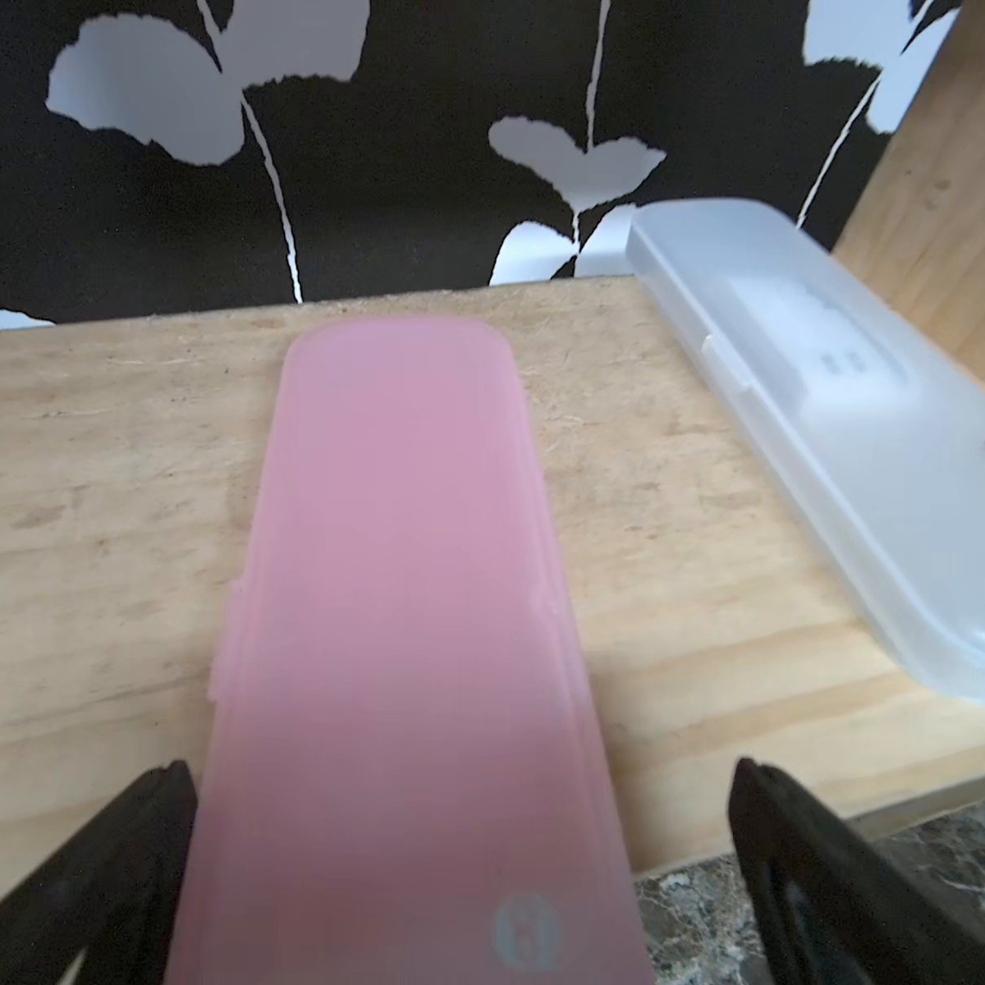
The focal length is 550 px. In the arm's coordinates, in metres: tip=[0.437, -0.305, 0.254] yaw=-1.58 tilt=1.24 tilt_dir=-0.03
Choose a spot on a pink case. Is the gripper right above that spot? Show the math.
Pink case: at (410, 846)
Going straight down, the gripper lands at: (468, 796)
Offset right in the picture ≈ -0.010 m
Offset up in the picture ≈ -0.008 m
Picture right, in the arm's axes = (cos(yaw), sin(yaw)) = (cos(-1.58), sin(-1.58)) = (-0.009, -1.000)
Picture up, in the arm's axes = (-sin(yaw), cos(yaw)) = (1.000, -0.009)
Move = offset right × picture right + offset up × picture up = -0.010 × (-0.009, -1.000) + (-0.008) × (1.000, -0.009) = (-0.008, 0.010) m
Target = tip + move = (0.437, -0.305) + (-0.008, 0.010) = (0.429, -0.295) m
Distance to move = √((-0.008)² + 0.010²) = 0.013 m
Lined up (within 0.02 m)? 0.013 < 0.02, so yes
